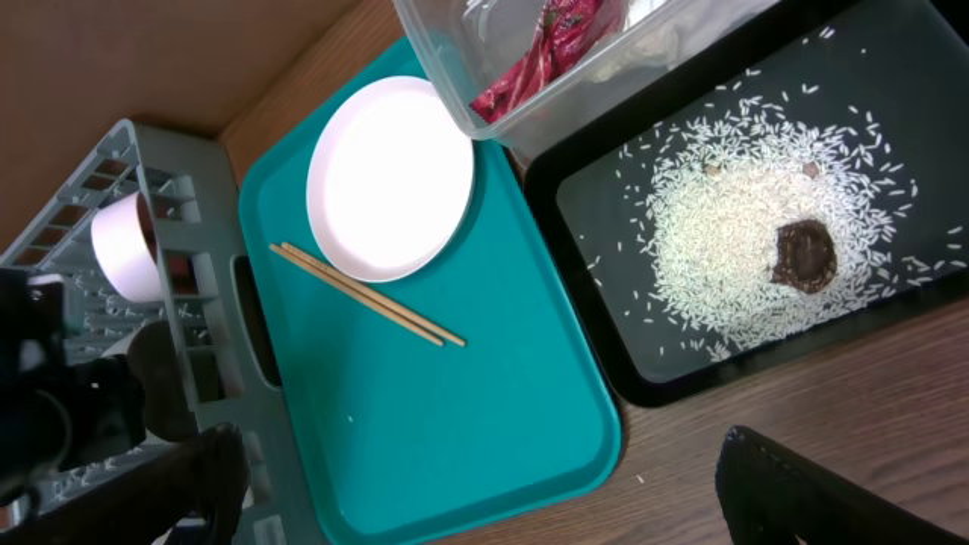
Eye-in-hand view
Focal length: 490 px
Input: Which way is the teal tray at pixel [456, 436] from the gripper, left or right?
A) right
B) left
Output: B)
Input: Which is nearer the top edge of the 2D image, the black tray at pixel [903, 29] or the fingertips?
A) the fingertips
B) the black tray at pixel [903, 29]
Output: B)
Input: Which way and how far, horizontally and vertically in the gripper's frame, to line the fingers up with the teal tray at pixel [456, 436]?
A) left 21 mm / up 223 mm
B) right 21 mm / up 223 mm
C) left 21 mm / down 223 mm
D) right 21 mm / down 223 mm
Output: C)
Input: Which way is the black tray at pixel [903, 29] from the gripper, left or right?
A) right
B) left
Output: A)
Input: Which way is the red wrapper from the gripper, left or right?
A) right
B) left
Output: A)
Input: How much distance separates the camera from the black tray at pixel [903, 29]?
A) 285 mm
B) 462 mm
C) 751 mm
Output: A)
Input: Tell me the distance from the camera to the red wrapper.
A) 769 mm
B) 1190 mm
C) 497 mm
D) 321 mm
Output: D)
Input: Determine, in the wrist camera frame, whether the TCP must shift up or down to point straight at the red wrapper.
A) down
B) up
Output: B)
